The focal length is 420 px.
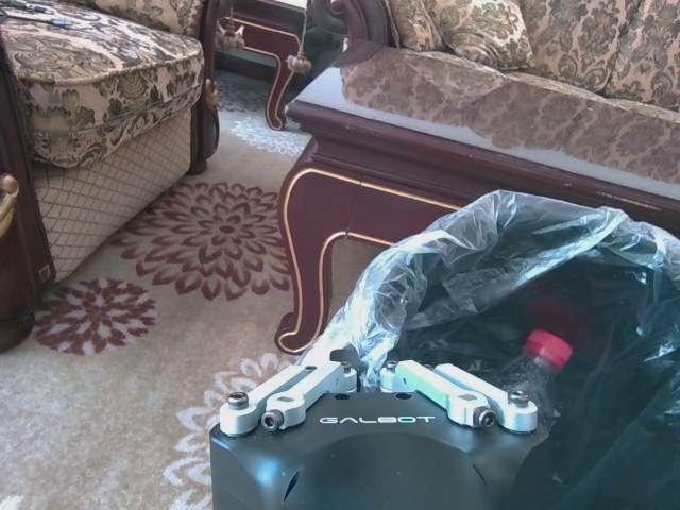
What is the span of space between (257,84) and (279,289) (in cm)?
189.0

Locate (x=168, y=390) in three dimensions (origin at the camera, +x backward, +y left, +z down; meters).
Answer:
(-0.750, 0.312, 0.233)

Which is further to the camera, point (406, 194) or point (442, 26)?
point (442, 26)

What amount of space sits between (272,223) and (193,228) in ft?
0.749

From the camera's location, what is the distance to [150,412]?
0.707 metres

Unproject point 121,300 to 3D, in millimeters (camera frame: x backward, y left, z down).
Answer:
(-899, 475, 84)

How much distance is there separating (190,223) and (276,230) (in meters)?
0.244

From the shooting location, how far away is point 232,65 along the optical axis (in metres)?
2.537

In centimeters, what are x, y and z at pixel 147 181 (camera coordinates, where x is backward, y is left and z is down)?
(-107.2, 50.1, -20.6)

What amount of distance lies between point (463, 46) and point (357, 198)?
4.970 ft

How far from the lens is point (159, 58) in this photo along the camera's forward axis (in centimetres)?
87.0

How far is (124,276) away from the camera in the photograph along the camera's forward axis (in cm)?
95.7

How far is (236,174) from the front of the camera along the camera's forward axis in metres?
1.488

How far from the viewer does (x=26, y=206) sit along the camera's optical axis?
673 millimetres

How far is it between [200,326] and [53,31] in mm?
619

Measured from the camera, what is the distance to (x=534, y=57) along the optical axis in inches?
80.22

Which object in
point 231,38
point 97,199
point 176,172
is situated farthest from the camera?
point 231,38

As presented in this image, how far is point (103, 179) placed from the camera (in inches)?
34.55

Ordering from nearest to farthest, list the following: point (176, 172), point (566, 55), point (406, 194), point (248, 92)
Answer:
point (406, 194)
point (176, 172)
point (566, 55)
point (248, 92)

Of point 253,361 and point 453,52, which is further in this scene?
point 453,52

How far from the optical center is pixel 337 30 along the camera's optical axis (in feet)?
5.248

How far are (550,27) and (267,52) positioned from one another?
136.0cm

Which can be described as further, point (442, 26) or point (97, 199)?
point (442, 26)
